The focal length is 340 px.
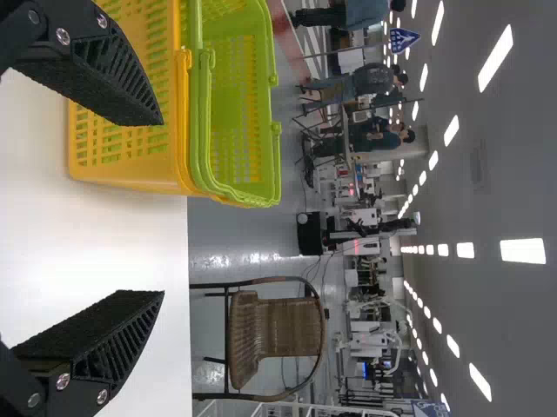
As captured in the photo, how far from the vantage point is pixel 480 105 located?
4784 millimetres

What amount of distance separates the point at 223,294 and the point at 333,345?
17.343 feet

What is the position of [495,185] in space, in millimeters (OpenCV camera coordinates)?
(2843, -282, 4538)

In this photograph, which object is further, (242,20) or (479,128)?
(479,128)

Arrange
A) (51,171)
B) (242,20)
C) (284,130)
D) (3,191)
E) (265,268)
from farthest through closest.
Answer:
(284,130) > (265,268) > (242,20) > (51,171) > (3,191)

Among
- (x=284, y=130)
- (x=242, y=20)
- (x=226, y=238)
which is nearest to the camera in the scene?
(x=242, y=20)

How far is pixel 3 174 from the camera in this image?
36.5 centimetres

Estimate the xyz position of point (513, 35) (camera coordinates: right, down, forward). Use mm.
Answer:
(2555, -1901, 3751)

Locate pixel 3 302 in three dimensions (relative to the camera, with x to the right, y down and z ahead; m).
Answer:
(-0.292, 0.101, 0.357)

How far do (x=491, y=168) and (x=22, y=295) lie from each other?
5.295 metres

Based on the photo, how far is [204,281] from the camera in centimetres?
213.9

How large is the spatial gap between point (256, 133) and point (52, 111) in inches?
11.38

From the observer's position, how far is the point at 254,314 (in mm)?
1804

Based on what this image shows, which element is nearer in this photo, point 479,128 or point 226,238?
point 226,238

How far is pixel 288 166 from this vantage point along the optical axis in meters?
4.489

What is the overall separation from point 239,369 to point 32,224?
4.466 feet

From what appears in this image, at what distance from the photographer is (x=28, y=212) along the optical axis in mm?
388

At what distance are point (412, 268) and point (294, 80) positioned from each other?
16.523 feet

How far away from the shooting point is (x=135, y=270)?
0.547 metres

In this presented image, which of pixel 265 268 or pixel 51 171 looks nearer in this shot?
pixel 51 171

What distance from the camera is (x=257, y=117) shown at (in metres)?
0.583

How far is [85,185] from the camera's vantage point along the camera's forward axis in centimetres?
46.8

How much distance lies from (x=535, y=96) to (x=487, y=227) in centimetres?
208.4
